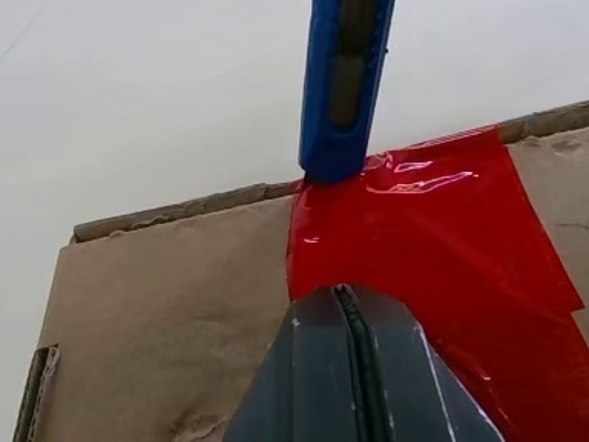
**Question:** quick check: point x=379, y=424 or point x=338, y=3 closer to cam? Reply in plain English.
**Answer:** Looking at point x=379, y=424 and point x=338, y=3, the camera sits closer to point x=379, y=424.

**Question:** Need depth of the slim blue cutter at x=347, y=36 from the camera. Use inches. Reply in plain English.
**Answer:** Measured from the camera, the slim blue cutter at x=347, y=36 is 4.0 inches away.

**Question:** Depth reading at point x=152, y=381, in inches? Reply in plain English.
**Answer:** From the lens, point x=152, y=381 is about 4.0 inches away.

